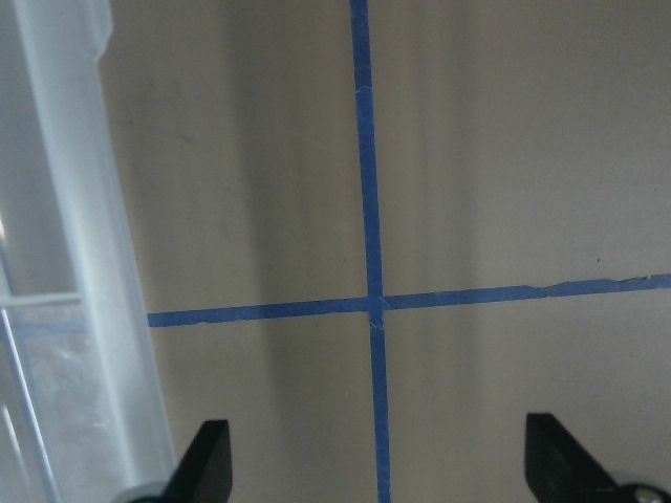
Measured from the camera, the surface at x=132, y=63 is 28 cm away.
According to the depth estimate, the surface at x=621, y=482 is 37 cm from the camera.
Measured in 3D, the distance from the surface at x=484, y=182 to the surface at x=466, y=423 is 17 cm.
